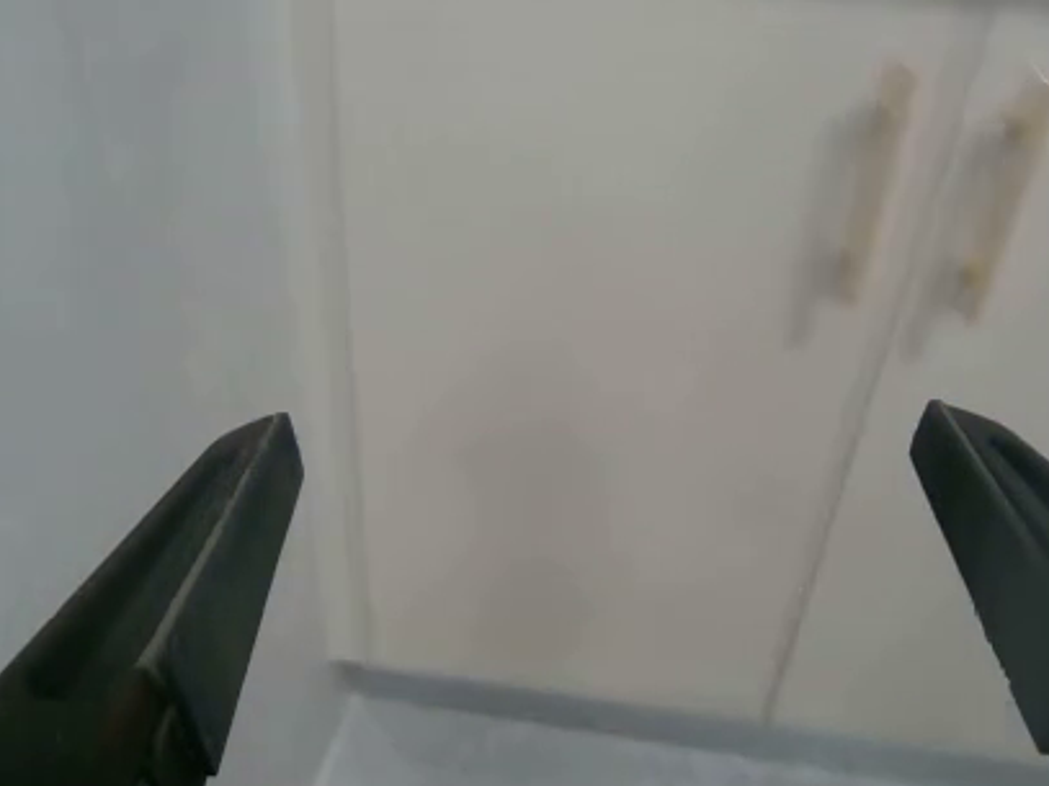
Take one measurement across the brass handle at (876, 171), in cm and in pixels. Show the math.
Physical size ≈ 14.6 cm
Opposite edges: (848, 299), (901, 66)
Size in pixels = √((901 - 848)² + (299 - 66)²) = 239 px
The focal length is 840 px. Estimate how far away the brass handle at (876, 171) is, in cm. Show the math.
Depth = focal length · physical size / size in pixels = 840 · 14.6 / 239 = 51.3 cm
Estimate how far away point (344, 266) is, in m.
0.606
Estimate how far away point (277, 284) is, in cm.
57.1
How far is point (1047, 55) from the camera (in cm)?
48.6
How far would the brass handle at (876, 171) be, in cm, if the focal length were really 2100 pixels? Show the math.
Depth = focal length · physical size / size in pixels = 2100 · 14.6 / 239 = 128.3 cm
